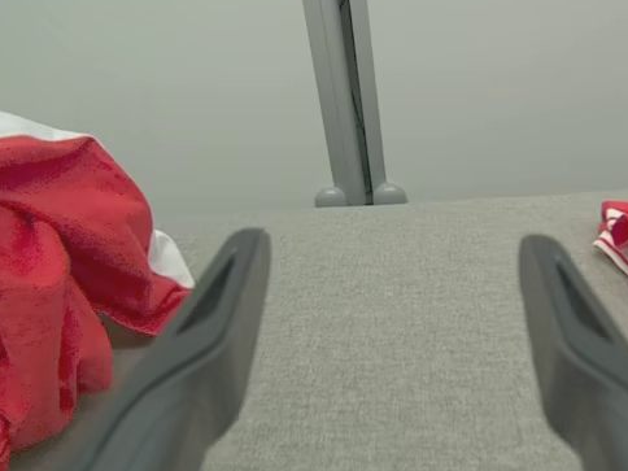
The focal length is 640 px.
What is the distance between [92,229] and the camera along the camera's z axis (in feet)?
0.893

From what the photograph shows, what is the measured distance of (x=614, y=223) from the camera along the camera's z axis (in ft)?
1.055

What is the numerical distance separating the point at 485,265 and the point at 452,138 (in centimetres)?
38.8

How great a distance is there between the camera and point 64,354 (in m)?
0.265

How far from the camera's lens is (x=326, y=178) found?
77.0 centimetres

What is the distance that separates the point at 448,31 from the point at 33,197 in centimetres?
50.5

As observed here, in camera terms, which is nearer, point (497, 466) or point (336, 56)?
point (497, 466)

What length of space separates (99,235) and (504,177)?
0.549m

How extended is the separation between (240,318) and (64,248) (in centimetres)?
20.4

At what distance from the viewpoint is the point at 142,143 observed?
0.801 metres

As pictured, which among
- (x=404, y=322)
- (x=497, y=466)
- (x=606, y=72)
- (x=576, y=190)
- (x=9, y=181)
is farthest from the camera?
(x=576, y=190)

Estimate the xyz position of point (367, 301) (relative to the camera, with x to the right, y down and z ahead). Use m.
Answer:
(0.030, 0.035, 0.337)

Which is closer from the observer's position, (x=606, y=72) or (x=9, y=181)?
(x=9, y=181)

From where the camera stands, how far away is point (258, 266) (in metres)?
0.101

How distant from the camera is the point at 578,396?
76 mm

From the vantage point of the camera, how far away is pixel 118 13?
2.371 feet

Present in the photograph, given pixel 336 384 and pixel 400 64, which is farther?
pixel 400 64

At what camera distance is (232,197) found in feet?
2.642

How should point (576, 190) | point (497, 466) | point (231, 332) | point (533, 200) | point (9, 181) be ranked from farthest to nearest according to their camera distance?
point (576, 190)
point (533, 200)
point (9, 181)
point (497, 466)
point (231, 332)

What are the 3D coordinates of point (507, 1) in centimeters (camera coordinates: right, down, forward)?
(20.0, -24.2, 62.3)

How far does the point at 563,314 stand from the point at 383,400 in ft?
0.645

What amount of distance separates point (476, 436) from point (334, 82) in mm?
533

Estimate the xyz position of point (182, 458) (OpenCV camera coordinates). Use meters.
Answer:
(-0.015, 0.025, 0.075)
